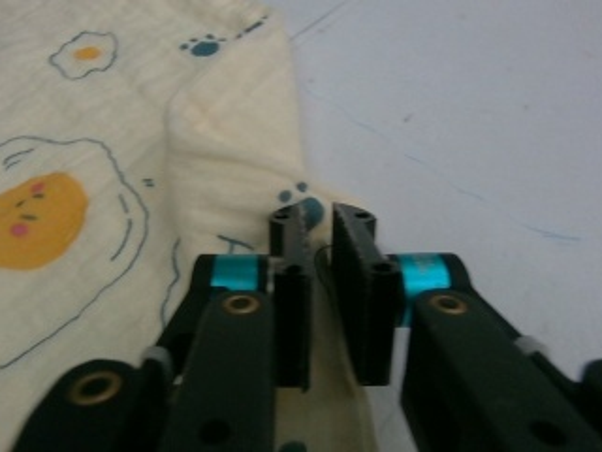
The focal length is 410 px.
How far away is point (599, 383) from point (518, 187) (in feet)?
0.27

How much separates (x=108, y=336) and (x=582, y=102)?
0.17m

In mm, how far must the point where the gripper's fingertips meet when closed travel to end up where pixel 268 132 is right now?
39

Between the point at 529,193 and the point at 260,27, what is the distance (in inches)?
4.61

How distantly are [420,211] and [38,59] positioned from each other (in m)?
0.16

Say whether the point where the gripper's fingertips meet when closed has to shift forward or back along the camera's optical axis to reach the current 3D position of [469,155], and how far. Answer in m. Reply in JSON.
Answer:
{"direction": "forward", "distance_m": 0.020}

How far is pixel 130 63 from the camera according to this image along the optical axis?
0.16 metres

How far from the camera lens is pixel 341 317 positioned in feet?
0.28

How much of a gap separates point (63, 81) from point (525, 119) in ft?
0.56

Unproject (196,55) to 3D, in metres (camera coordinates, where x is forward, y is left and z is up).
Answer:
(0.159, 0.041, 0.067)

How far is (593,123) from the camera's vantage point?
0.14m

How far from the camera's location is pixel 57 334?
0.10m

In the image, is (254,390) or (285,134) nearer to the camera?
(254,390)

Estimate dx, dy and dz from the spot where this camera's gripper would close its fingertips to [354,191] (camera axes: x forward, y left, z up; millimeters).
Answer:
(13, -14, 17)

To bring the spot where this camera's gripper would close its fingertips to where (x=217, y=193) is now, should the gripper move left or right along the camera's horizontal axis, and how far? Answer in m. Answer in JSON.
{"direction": "left", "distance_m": 0.024}

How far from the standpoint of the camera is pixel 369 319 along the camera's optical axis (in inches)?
2.85

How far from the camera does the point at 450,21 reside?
0.546ft

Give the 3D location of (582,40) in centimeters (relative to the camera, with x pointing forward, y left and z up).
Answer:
(15.9, -10.5, 7.0)

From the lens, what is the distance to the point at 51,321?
0.11 m

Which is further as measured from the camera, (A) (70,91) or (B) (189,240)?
(A) (70,91)

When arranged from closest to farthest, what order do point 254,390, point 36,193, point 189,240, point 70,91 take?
point 254,390 → point 189,240 → point 36,193 → point 70,91

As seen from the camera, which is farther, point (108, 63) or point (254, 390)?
point (108, 63)

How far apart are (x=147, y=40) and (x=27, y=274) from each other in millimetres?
105

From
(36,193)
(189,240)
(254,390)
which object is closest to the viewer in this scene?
(254,390)

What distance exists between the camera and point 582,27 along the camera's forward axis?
16.3cm

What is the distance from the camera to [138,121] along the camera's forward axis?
0.14 metres

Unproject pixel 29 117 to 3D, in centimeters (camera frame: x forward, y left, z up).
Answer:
(14.4, 10.0, 4.0)
